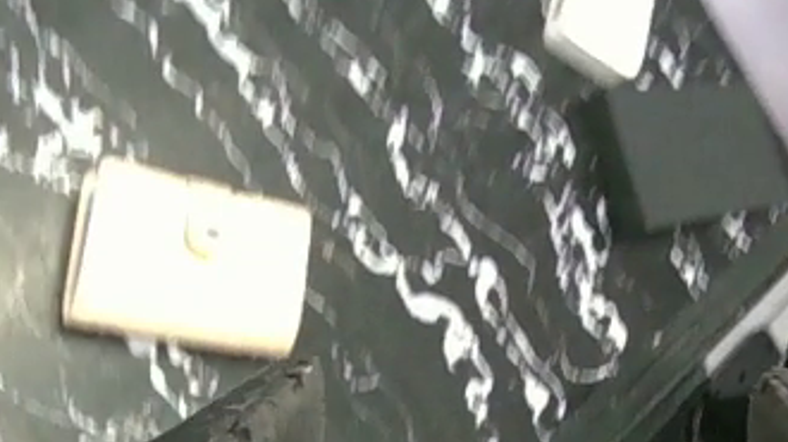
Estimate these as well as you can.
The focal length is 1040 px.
- What width must the gripper clear to close on the card holder @ (189, 256)?
- About 10.8 centimeters across.
- What depth does the camera see the card holder @ (189, 256) at?
- About 48.7 centimeters.
